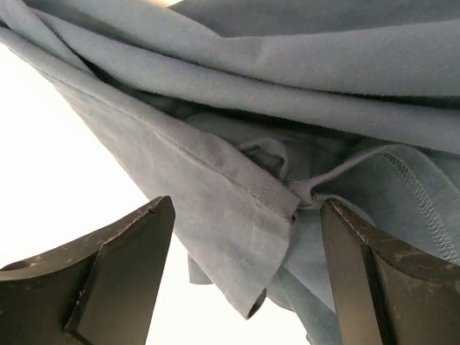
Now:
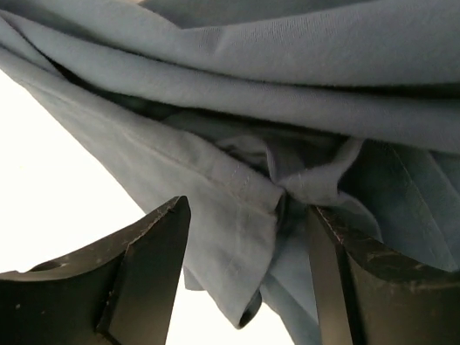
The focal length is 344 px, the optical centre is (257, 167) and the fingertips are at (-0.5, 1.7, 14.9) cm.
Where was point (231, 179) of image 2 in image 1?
[254, 184]
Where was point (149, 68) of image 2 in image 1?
[191, 72]
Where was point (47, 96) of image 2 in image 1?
[78, 94]
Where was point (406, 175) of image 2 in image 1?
[411, 175]
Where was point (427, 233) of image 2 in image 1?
[431, 226]
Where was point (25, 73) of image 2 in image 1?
[59, 72]
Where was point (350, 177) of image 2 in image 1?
[359, 178]
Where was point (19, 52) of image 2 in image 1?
[52, 51]
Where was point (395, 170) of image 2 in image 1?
[401, 171]
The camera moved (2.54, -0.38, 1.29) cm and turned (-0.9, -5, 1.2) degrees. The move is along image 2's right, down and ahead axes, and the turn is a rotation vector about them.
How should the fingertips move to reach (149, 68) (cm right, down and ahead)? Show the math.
Match in image 1: (191, 72)
Lens distortion: small
With the camera's turn undone = (191, 72) rotated by (0.9, 5, -1.2) degrees = (219, 69)
Shift in x = 219 - 149 = 70 px
Pixels from centre = 219 - 257 = -38 px
Depth = (focal length * move right - pixels from centre * move ahead) / shift = (344 * 2.54 - (-38) * 1.29) / 70 = (873.76 - (-49.02)) / 70 = 922.78 / 70 = 13.2 cm
Right of the camera = (x - centre x) * depth / focal length = (149 - 257) * 13.2 / 344 = -4.1 cm
Down from the camera = (y - centre y) * depth / focal length = (68 - 167) * 13.2 / 344 = -3.8 cm
From the fingertips = (right, down, depth) - fingertips = (-4.1, -3.8, 13.2) - (-0.5, 1.7, 14.9) = (-3.6, -5.5, -1.7) cm
Would closing now pinch that exact spot? no
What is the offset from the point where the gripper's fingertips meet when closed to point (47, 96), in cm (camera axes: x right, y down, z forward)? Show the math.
Match in image 1: (78, 94)
Lens distortion: small
With the camera's turn undone = (78, 94) rotated by (0.9, 5, -1.2) degrees = (113, 95)
Shift in x = 113 - 47 = 66 px
Pixels from centre = 113 - 257 = -144 px
Depth = (focal length * move right - pixels from centre * move ahead) / shift = (344 * 2.54 - (-144) * 1.29) / 66 = (873.76 - (-185.76)) / 66 = 1059.52 / 66 = 16.1 cm
Right of the camera ≈ -10.0 cm
Down from the camera ≈ -3.4 cm
From the fingertips = (right, down, depth) - fingertips = (-10.0, -3.4, 16.1) - (-0.5, 1.7, 14.9) = (-9.5, -5.1, 1.2) cm
Would closing now pinch that exact spot? no
